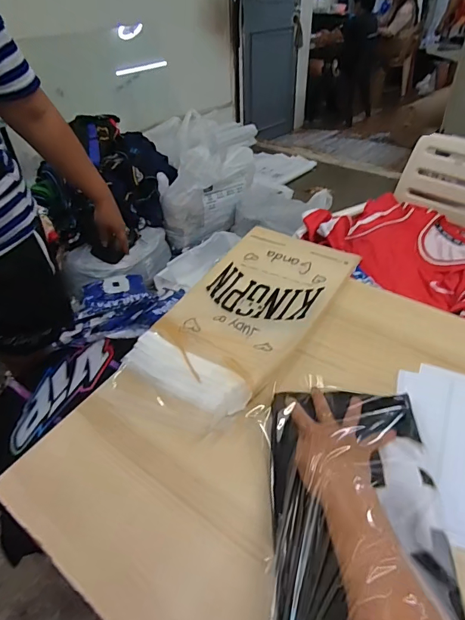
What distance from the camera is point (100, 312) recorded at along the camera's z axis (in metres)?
1.624

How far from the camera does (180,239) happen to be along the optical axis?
201.0 cm

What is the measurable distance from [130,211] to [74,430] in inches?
56.72

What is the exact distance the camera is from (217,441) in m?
0.532

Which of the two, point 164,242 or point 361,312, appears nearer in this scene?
point 361,312

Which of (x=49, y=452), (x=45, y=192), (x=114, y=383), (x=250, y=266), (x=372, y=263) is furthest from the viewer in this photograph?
(x=45, y=192)

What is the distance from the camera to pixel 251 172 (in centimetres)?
205.9

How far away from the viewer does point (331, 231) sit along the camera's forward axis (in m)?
0.904

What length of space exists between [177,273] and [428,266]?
118.4cm

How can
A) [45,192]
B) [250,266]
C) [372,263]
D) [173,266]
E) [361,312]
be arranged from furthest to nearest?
[173,266], [45,192], [372,263], [250,266], [361,312]

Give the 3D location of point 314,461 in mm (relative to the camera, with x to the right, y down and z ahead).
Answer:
(86, 159, 427)

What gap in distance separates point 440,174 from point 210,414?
85.2cm

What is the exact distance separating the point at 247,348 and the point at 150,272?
1.322 meters

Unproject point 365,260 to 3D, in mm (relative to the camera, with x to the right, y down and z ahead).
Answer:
(312, -116, 954)

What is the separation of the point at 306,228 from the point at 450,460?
0.609 m

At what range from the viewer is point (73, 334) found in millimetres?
1564

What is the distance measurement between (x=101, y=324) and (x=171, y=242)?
0.609 metres

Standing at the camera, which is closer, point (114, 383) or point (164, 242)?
point (114, 383)

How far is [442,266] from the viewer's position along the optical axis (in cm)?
87.5

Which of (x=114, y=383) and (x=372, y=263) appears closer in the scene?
(x=114, y=383)

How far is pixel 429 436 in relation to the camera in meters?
0.497

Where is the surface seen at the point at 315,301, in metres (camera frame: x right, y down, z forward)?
(0.137, -0.013, 0.674)

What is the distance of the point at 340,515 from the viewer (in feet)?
1.216
